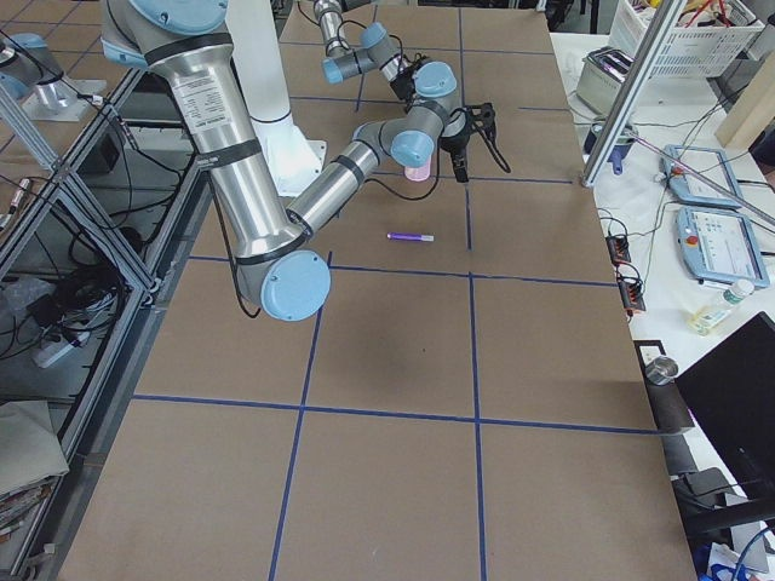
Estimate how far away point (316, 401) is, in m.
1.032
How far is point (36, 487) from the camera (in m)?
1.544
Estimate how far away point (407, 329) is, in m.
1.140
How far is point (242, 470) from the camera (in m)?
0.947
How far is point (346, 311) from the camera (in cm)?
117.1
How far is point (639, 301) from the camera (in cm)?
128.4
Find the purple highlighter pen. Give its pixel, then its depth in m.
(400, 236), 1.312 m
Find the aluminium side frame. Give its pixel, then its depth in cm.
(96, 226), 174.9 cm
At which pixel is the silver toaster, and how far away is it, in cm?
(603, 72), 174.1 cm
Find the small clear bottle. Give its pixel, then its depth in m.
(705, 317), 1.207 m
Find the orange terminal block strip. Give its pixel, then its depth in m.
(630, 289), 1.294 m
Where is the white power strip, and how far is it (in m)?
(56, 351), 1.883 m
